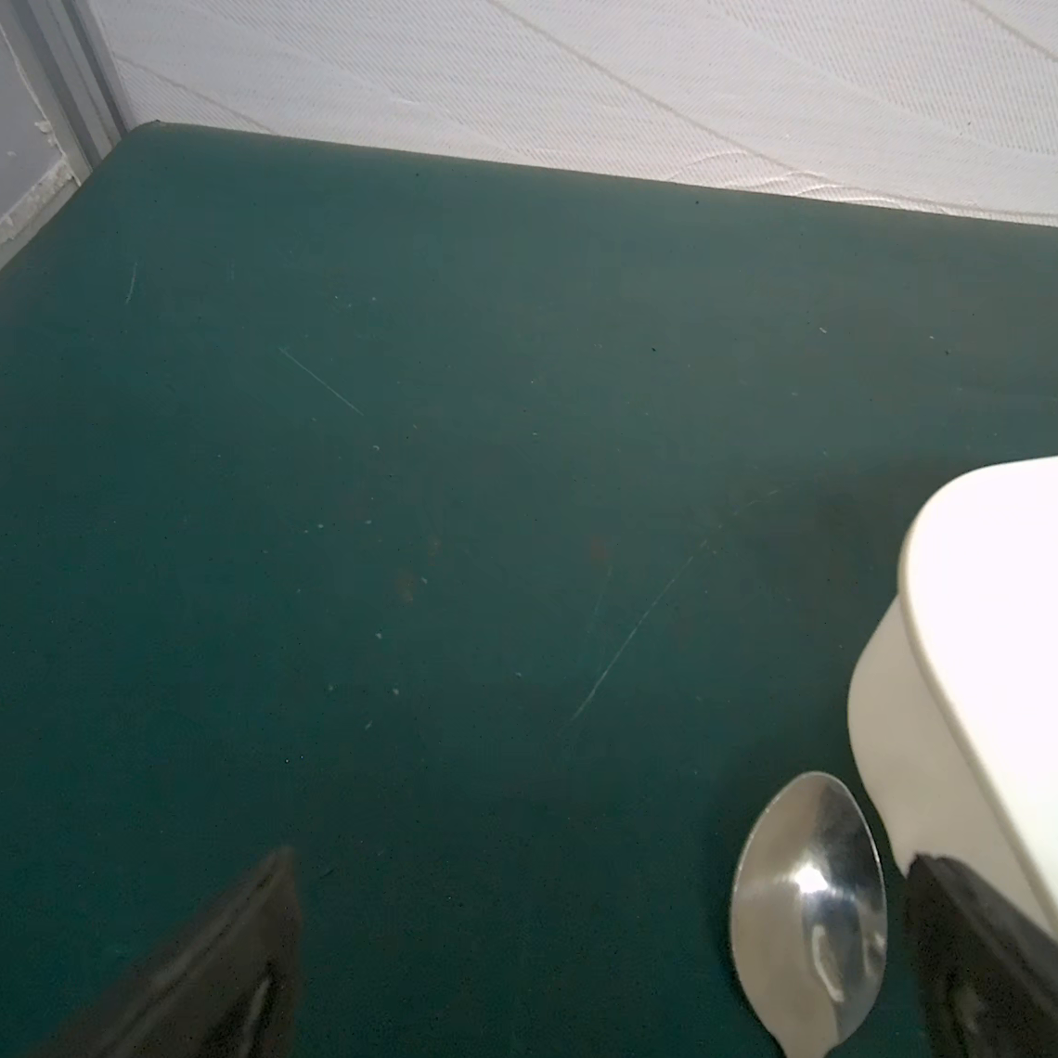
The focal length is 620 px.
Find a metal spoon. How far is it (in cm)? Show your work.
Location: (809, 891)
Endpoints: (730, 942), (885, 942)
Size in pixels = 885 - 730 = 155 px
Real size ≈ 3.5 cm
Distance = focal length * real size / size in pixels = 620 * 3.5 / 155 = 14.0 cm
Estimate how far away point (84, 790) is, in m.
0.149
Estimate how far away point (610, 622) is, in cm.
19.1
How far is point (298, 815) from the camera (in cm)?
15.1
